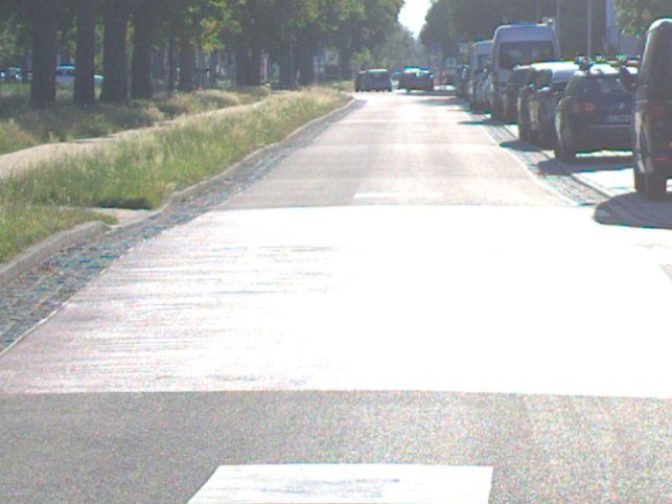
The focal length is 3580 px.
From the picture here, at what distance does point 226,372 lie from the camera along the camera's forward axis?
1705 centimetres

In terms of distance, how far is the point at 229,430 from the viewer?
14.5 metres

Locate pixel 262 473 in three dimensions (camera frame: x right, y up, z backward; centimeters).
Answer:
(-26, -78, -1280)

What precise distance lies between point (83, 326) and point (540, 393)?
4.46 meters

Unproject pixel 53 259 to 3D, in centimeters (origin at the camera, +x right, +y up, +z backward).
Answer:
(-193, -5, -2463)

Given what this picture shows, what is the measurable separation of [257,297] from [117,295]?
0.89 meters

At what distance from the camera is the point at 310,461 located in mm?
13149

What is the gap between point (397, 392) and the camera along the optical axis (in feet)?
52.6

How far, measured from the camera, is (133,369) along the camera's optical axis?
17.2 meters

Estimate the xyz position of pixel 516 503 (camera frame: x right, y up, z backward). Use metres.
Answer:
(0.61, -0.84, -12.01)

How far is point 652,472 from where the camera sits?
42.9 ft

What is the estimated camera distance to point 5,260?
23341 mm

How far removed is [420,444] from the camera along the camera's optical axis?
46.0ft

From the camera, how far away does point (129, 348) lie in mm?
18574
